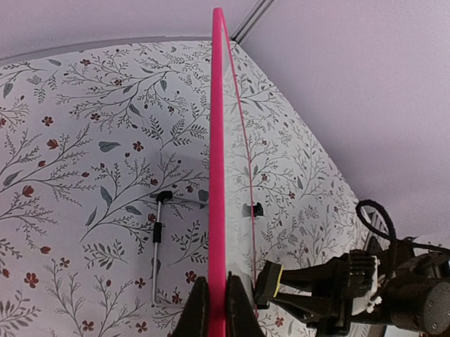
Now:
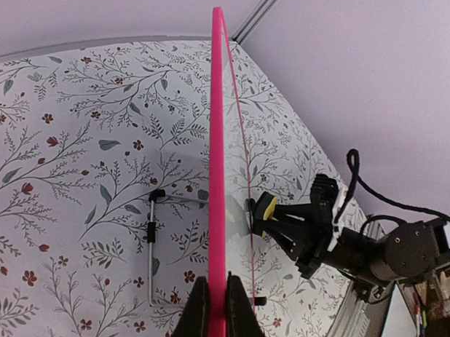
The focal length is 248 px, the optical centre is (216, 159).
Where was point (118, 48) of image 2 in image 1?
[117, 50]
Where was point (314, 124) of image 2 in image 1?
[315, 123]
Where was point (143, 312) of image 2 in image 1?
[144, 313]
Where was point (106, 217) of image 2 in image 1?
[107, 219]
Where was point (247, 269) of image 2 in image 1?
[250, 269]
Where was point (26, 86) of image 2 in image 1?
[26, 90]
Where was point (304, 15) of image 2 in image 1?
[303, 14]
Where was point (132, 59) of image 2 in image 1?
[131, 60]
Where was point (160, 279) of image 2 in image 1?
[161, 279]
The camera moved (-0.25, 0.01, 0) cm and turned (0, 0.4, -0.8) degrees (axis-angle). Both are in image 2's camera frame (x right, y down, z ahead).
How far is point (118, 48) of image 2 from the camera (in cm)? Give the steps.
Same point in image 1: (117, 50)
Lens distortion: too large to triangulate
Estimated depth ≈ 43.1 cm
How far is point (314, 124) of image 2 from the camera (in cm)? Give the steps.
Same point in image 1: (315, 123)
Lens distortion: too large to triangulate
Estimated depth ≈ 71.2 cm
